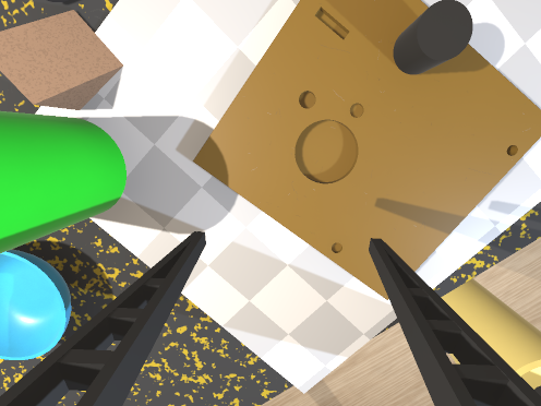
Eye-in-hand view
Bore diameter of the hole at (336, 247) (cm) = 0.9
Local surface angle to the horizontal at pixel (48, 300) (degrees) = 0
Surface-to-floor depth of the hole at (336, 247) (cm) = 0.3
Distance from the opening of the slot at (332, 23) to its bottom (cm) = 0.5
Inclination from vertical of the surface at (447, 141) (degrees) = 90
